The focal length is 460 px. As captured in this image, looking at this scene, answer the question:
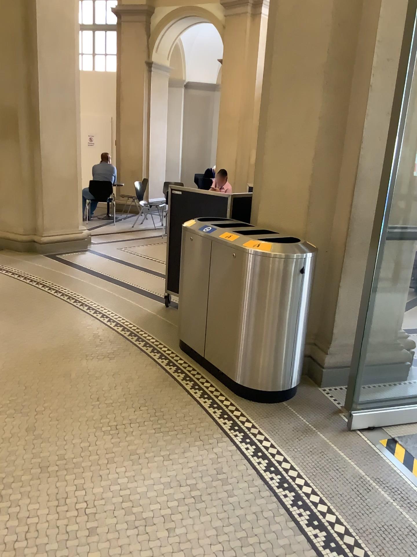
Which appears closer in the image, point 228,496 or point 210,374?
point 228,496

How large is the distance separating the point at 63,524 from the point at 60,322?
2299 mm

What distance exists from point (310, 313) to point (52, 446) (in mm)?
1930

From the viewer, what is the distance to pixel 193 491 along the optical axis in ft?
7.05

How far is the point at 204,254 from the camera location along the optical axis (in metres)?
3.12

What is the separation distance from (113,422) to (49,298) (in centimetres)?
230

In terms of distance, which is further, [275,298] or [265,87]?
[265,87]

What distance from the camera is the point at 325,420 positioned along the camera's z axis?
2.79 m

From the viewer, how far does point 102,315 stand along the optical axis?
13.9 ft

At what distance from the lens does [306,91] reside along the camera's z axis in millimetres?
3061

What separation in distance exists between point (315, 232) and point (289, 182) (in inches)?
16.4

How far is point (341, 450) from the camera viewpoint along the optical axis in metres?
2.51

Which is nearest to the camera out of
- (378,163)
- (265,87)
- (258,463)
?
(258,463)

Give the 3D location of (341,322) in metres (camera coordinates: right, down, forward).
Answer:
(0.90, 0.31, 3.17)

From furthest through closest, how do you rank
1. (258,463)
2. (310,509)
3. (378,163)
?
(378,163) > (258,463) > (310,509)

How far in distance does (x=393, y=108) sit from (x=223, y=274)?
134 cm

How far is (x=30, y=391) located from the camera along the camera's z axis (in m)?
2.89

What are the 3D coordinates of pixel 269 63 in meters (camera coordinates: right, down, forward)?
(0.42, -1.51, 3.28)

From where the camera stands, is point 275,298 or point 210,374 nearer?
point 275,298

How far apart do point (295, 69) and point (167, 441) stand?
251 cm

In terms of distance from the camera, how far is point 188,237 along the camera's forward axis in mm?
3307

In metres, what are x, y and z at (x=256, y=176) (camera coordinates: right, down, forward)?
(0.36, -0.77, 3.56)

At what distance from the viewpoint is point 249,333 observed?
2.84 meters
